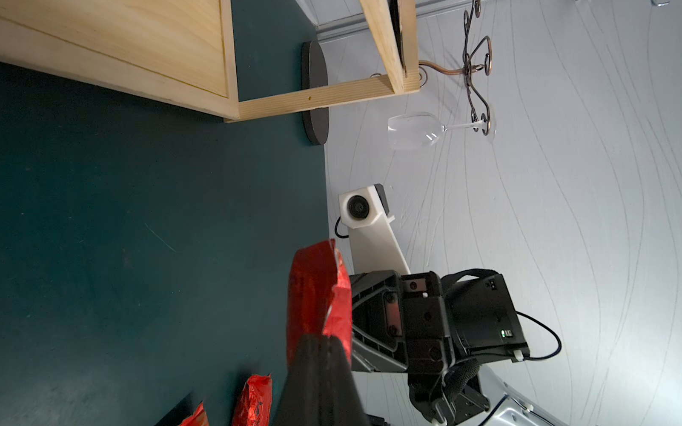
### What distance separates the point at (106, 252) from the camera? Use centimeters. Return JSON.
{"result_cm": 20.3}

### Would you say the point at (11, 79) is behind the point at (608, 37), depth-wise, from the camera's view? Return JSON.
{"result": false}

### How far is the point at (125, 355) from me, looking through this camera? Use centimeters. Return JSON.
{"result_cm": 21.8}

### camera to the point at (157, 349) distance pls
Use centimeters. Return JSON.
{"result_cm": 24.6}

